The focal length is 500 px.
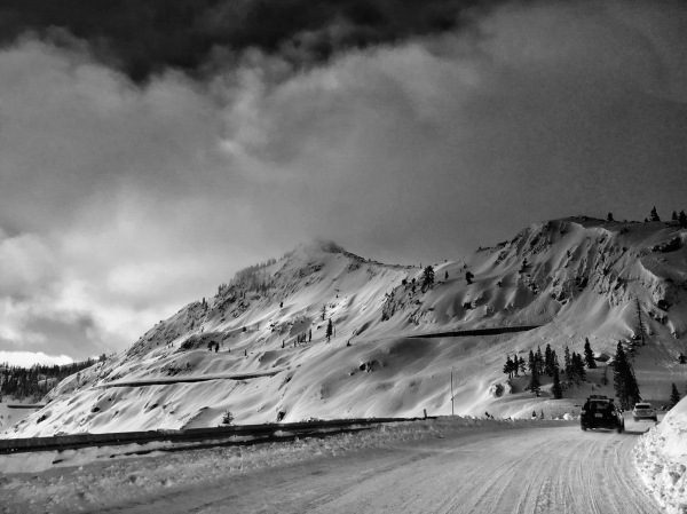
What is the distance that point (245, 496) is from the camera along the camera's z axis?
9633mm

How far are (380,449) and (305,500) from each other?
10248mm

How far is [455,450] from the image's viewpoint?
18.5 m

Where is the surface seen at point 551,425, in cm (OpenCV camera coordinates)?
(1760, 1426, 4203)

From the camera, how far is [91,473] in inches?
475

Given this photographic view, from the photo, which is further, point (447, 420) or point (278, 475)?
point (447, 420)

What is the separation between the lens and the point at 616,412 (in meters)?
27.5

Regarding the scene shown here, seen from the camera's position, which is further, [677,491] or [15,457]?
[15,457]

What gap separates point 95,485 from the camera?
1043 cm

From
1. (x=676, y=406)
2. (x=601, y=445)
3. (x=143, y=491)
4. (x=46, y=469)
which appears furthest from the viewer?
(x=601, y=445)

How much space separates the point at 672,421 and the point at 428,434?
41.4 feet

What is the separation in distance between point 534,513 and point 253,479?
6.37m

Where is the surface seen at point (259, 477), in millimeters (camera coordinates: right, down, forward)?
(-2018, 5299, 11898)

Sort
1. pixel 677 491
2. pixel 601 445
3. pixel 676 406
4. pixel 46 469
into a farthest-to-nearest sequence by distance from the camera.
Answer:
pixel 601 445, pixel 676 406, pixel 46 469, pixel 677 491

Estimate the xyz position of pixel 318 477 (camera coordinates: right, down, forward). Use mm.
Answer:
(-591, 5310, 11922)

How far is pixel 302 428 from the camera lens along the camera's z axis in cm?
2689

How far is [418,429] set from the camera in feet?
90.0

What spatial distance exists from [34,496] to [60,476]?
1.90m

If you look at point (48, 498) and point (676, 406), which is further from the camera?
point (676, 406)

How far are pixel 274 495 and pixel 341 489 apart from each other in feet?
4.78

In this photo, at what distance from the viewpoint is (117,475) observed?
38.3ft

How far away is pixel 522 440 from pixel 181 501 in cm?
1846

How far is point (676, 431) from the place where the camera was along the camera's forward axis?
1291 centimetres
